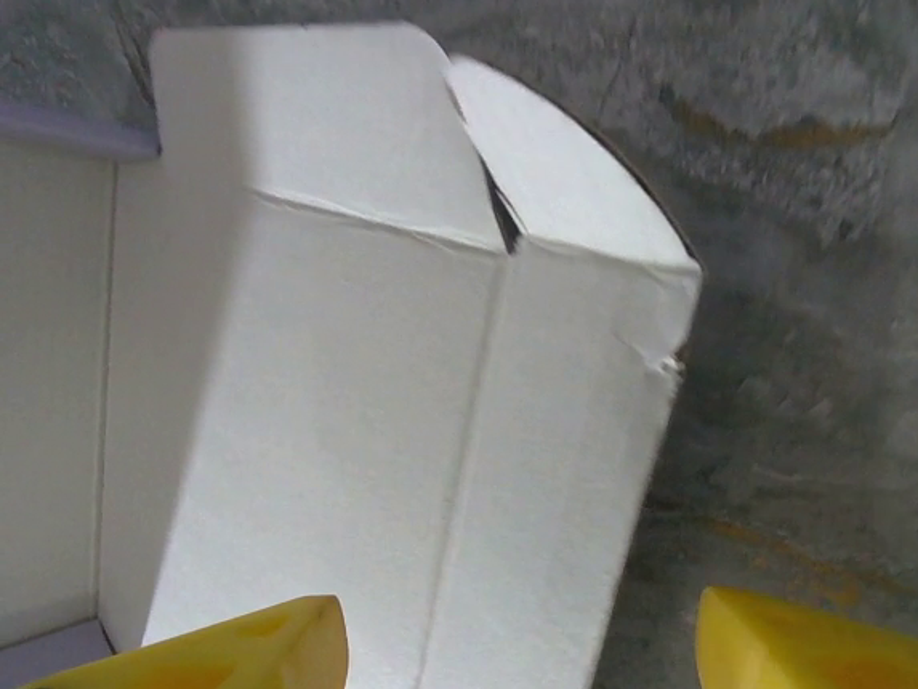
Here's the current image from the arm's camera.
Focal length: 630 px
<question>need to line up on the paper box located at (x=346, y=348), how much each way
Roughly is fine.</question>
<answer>42 mm to the left, 15 mm up.</answer>
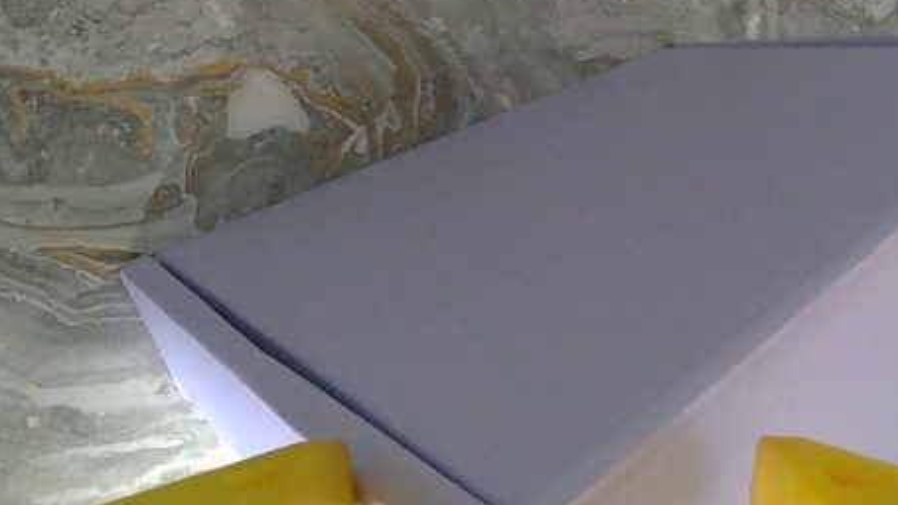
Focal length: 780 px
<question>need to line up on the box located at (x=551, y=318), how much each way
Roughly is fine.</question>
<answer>0 mm to the right, 3 mm up.</answer>
